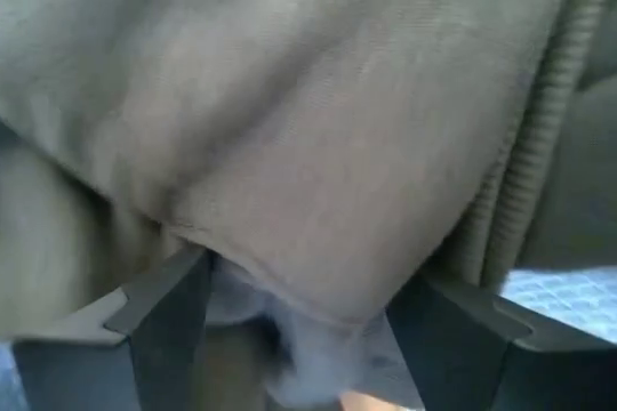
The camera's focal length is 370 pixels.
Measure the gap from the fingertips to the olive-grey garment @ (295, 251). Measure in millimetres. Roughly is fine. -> 23 millimetres
